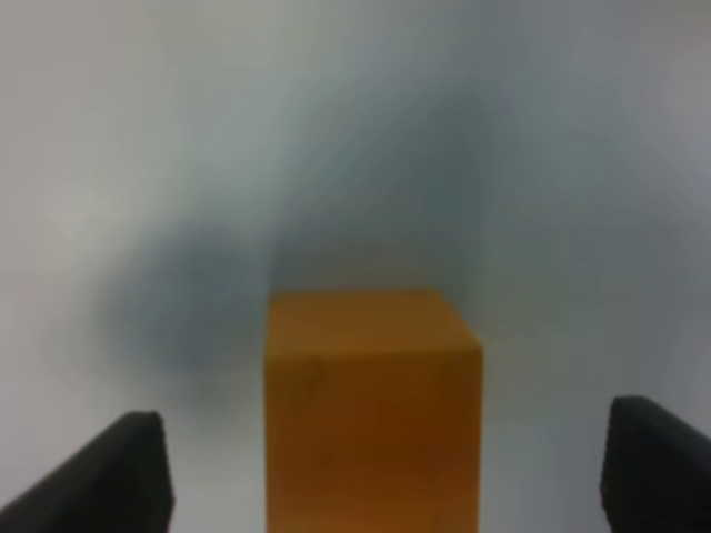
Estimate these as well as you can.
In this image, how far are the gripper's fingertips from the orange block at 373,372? It's 1.5 cm.
